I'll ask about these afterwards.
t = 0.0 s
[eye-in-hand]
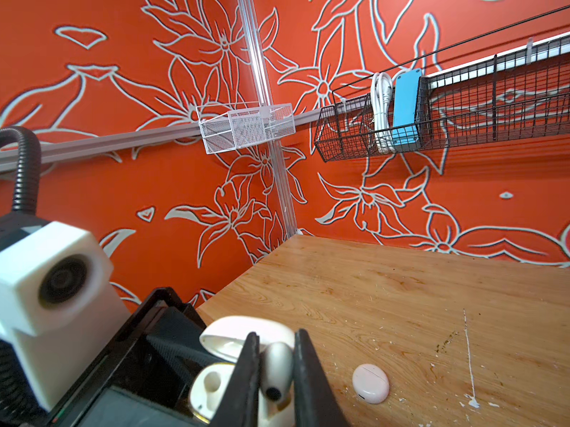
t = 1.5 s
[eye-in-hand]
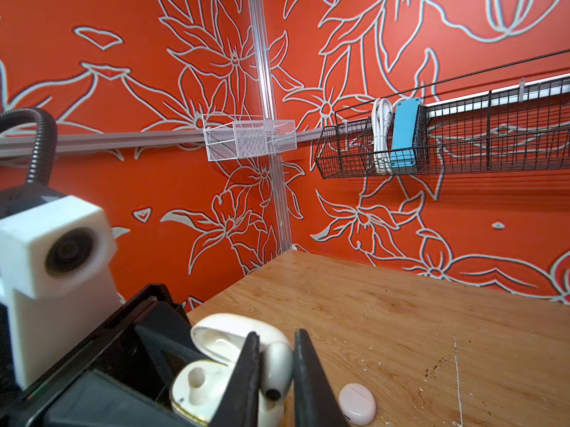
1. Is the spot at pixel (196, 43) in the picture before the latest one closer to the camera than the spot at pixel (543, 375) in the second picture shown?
no
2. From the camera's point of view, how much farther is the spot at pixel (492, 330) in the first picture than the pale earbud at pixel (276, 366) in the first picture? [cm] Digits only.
32.6
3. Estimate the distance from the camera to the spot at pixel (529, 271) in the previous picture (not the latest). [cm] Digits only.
51.1
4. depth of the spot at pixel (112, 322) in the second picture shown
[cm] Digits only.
14.5
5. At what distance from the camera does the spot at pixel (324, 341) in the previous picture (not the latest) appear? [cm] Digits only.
45.4
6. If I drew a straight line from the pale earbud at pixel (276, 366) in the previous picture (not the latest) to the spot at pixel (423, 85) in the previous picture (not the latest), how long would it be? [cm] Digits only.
59.3
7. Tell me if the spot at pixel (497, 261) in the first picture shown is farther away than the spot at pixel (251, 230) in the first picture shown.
no
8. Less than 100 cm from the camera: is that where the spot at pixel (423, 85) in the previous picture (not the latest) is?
yes
